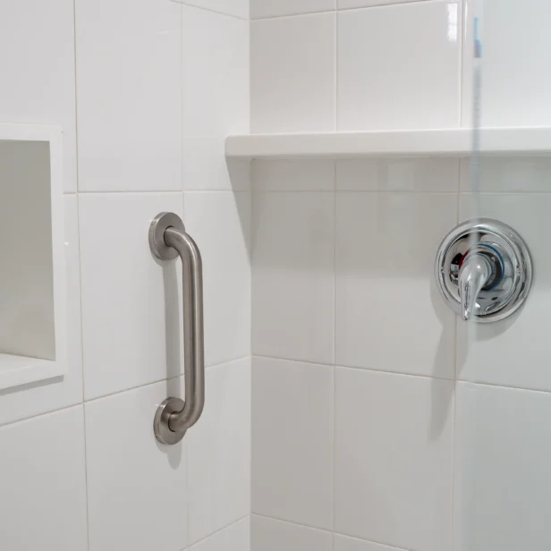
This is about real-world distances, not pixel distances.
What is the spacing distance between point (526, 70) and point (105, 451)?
847 mm

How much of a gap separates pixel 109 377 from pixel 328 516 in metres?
0.56

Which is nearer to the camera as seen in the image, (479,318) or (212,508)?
(479,318)

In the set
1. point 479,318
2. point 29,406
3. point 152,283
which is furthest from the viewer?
point 152,283

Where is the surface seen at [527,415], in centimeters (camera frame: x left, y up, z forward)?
(-28, -16, 87)

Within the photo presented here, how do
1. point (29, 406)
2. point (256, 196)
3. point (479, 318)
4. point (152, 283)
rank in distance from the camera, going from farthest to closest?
point (256, 196) → point (152, 283) → point (29, 406) → point (479, 318)

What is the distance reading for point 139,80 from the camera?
1.28m

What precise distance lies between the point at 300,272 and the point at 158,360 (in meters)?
0.34

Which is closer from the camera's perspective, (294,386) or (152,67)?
(152,67)

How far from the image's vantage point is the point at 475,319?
915 millimetres

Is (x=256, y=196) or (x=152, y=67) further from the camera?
(x=256, y=196)

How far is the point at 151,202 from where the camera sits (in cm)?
132

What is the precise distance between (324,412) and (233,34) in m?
0.75

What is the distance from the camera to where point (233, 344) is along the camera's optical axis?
156cm

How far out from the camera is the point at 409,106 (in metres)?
1.39

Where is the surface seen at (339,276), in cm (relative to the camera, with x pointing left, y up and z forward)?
(-12, 0, 149)

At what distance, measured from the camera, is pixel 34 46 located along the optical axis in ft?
3.58

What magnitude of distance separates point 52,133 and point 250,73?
1.81ft

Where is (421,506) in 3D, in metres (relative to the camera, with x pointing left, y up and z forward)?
(-0.27, -0.42, 1.43)

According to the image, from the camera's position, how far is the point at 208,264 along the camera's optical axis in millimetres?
1470

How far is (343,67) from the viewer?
1.45 m

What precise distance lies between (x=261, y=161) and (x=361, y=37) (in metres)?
0.31

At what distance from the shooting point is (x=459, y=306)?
52.4 inches
